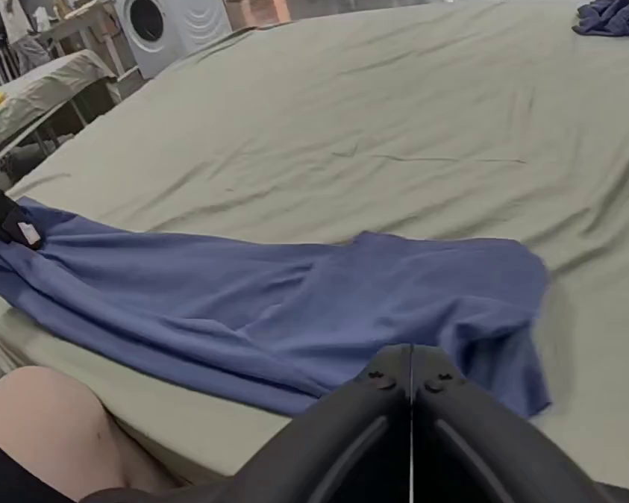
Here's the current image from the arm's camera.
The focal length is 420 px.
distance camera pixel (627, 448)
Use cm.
19.6 cm
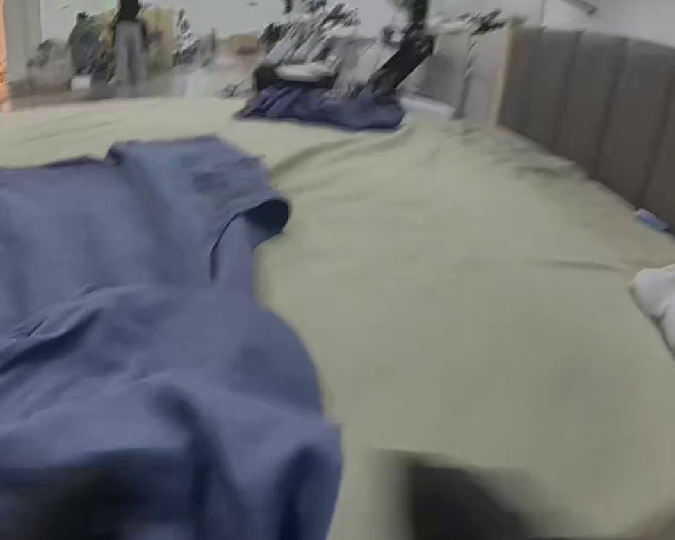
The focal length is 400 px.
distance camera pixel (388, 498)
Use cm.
14.8 cm
